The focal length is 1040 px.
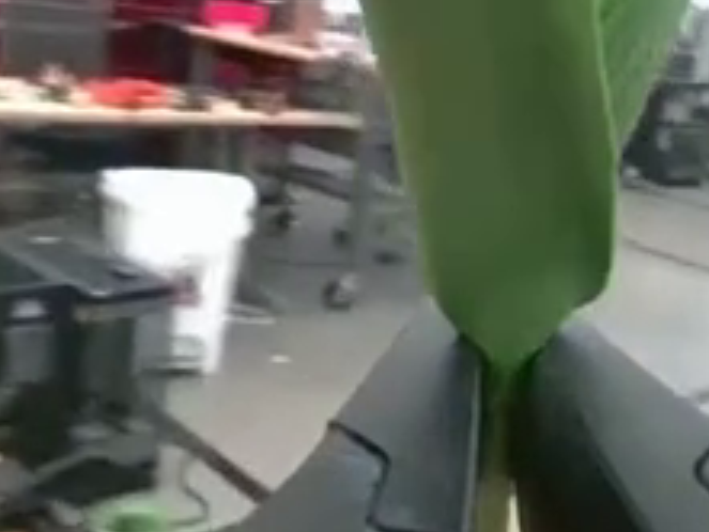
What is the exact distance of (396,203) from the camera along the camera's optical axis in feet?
15.119

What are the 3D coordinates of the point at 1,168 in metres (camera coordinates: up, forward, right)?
(0.371, 3.884, -1.307)

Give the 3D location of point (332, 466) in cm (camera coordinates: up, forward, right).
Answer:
(-1.3, 7.0, -0.1)

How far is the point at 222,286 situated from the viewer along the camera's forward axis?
10.517 feet

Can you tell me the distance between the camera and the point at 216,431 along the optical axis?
2977 mm

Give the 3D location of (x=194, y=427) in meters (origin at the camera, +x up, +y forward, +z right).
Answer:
(-0.445, 2.982, -0.444)

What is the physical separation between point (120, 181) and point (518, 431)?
3045 mm

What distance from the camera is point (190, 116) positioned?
355.5cm

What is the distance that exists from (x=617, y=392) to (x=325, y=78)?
416.2 centimetres

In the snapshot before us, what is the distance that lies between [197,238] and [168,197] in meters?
0.149

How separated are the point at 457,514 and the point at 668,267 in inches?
204.23

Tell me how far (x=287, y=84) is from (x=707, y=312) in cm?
206.5

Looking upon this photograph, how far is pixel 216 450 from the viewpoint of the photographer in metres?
2.854

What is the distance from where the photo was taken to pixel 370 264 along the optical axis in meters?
4.662

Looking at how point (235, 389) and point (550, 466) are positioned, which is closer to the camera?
point (550, 466)

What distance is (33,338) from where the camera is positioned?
2.381 m

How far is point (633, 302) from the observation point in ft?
14.755

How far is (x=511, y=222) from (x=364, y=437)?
0.084 ft

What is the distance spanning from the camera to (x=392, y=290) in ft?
14.355
